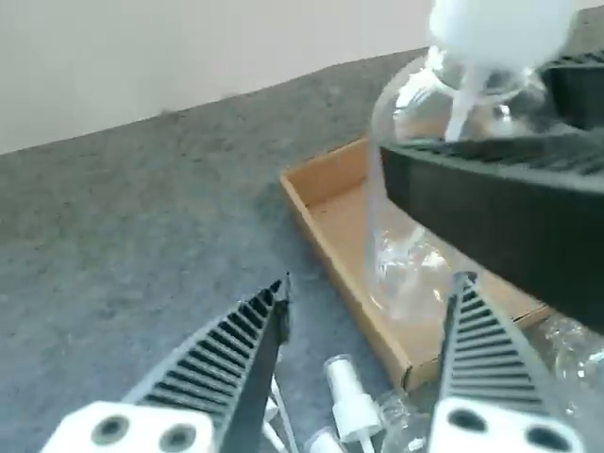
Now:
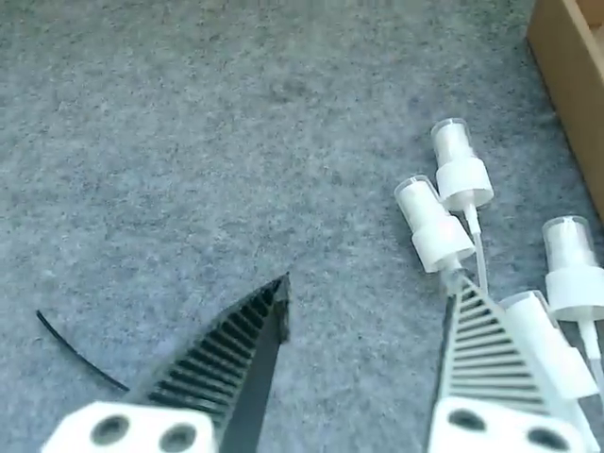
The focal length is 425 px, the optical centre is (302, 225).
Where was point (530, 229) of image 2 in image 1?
[321, 367]
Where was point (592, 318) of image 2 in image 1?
[368, 435]
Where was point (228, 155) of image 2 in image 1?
[65, 382]
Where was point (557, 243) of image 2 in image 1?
[334, 378]
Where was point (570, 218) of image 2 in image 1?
[338, 354]
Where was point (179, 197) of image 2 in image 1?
[25, 439]
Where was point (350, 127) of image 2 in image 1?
[169, 322]
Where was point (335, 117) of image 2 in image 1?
[155, 316]
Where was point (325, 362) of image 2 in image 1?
out of view
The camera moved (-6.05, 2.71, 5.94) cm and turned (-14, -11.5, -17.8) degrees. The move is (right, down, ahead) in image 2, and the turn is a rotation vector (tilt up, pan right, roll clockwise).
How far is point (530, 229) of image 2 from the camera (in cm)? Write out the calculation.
In image 1: (321, 367)
Lens distortion: small
Without the rotation = (321, 367) rotated by (14, 11.5, 17.8) degrees = (376, 273)
Disparity in x = 376 - 530 = -154 px
Pixels from centre = 376 - 302 = 74 px
Depth = (focal length * move right - pixels from centre * move ahead) / disparity = (425 * (-6.05) - 74 * 5.94) / (-154) = (-2571.25 - 439.56) / (-154) = -3010.81 / (-154) = 19.6 cm
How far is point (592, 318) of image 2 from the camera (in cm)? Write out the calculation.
In image 1: (368, 435)
Lens distortion: small
Without the rotation = (368, 435) rotated by (14, 11.5, 17.8) degrees = (398, 346)
Disparity in x = 398 - 592 = -194 px
Pixels from centre = 398 - 302 = 96 px
Depth = (focal length * move right - pixels from centre * move ahead) / disparity = (425 * (-6.05) - 96 * 5.94) / (-194) = (-2571.25 - 570.24) / (-194) = -3141.49 / (-194) = 16.2 cm
